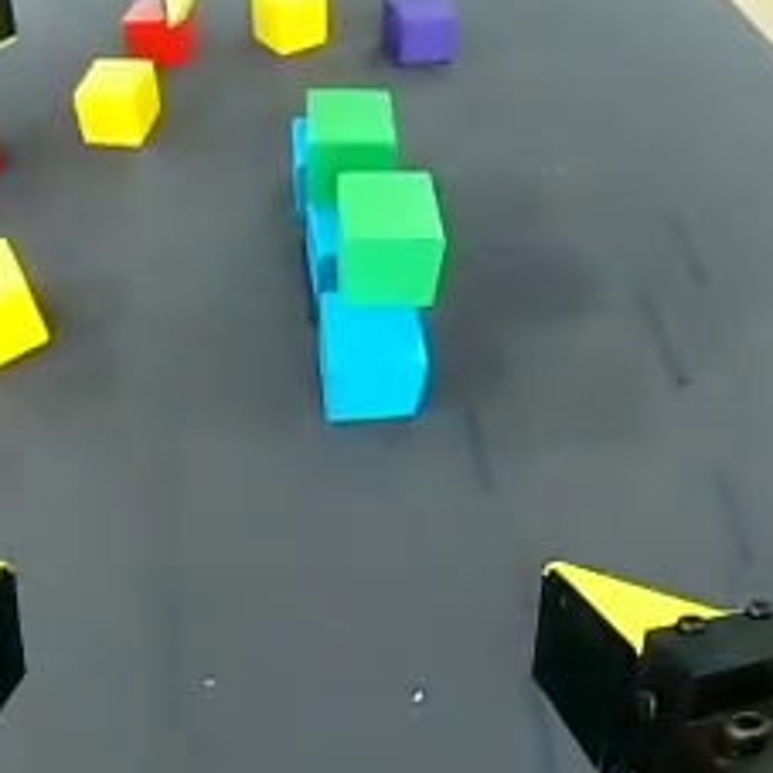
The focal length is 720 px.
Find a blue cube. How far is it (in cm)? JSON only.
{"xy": [369, 345], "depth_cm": 21.3}
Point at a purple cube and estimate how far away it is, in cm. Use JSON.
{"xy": [413, 22], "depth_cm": 34.4}
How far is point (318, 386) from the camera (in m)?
0.240
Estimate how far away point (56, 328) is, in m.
0.258
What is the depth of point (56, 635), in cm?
18.7
